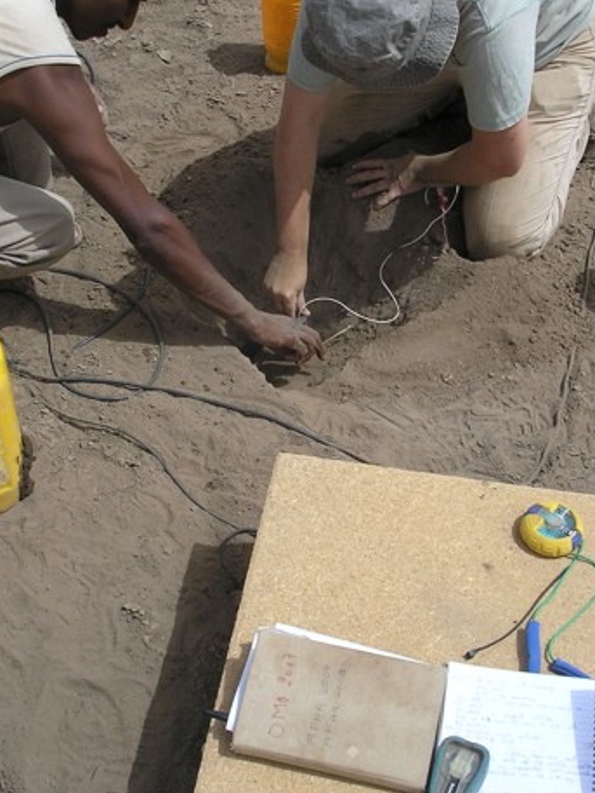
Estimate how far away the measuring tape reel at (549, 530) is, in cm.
225.8
